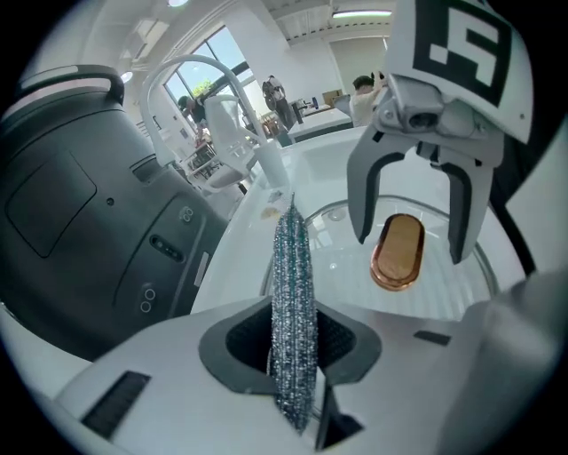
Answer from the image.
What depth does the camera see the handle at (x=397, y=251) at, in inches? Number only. 3.2
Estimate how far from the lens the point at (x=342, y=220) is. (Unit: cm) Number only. 23.7
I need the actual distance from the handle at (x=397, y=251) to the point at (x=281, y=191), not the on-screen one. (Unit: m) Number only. 0.294
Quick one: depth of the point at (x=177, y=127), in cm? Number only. 383.9
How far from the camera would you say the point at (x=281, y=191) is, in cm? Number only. 33.7
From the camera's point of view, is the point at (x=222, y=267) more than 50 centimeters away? No.
